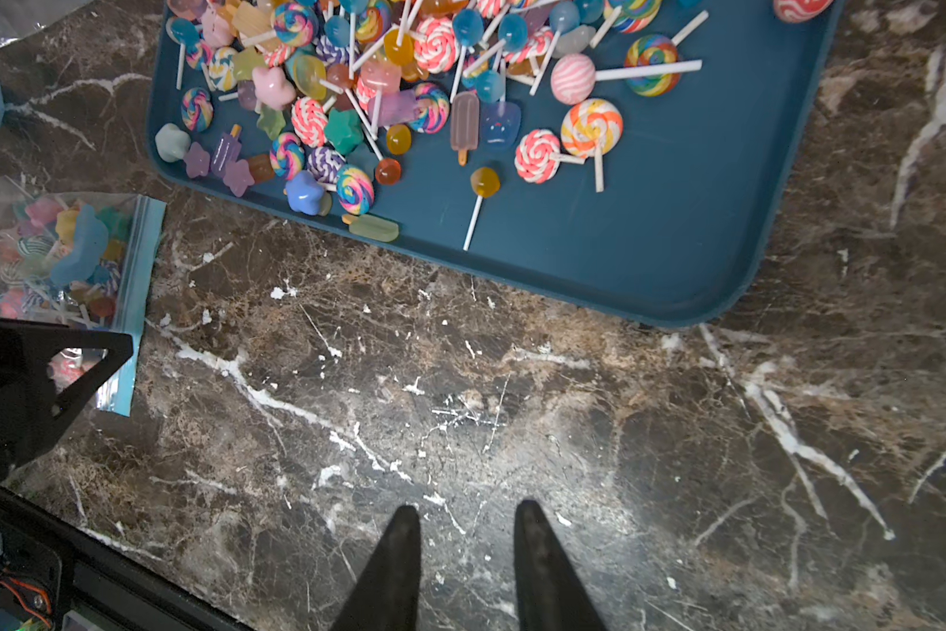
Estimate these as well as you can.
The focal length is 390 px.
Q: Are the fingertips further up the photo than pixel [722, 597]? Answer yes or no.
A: Yes.
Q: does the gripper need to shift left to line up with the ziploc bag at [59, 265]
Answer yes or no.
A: Yes.
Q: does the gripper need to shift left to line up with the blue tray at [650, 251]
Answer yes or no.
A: No.
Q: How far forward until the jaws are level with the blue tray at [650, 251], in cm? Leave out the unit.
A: 11.8
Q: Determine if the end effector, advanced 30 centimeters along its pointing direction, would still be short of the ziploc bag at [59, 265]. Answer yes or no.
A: No.
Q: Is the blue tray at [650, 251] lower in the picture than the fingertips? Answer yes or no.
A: No.
